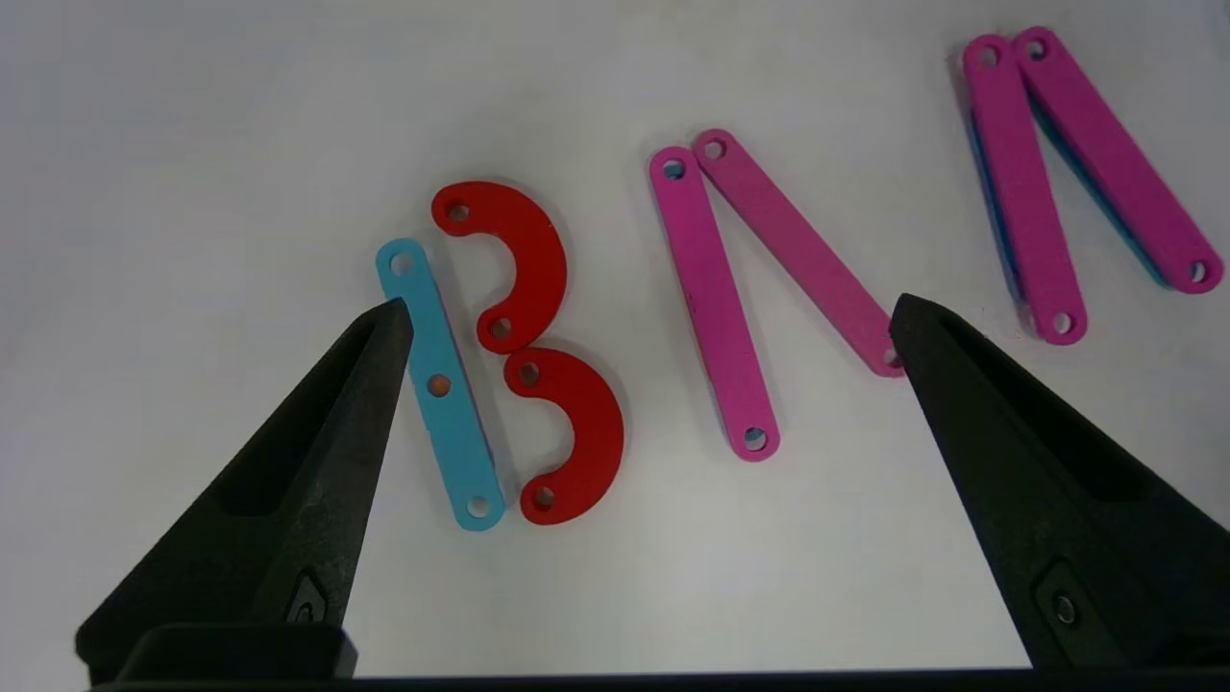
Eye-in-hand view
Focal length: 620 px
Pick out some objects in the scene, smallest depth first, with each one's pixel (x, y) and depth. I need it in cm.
- blue strip with holes: [435, 369]; 24.6 cm
- red curved piece: [560, 495]; 25.0 cm
- pink strip with holes: [729, 359]; 25.1 cm
- pink strip with holes: [1003, 122]; 25.2 cm
- pink strip with holes: [1144, 204]; 25.3 cm
- pink strip with holes: [833, 288]; 25.6 cm
- red curved piece: [464, 209]; 25.9 cm

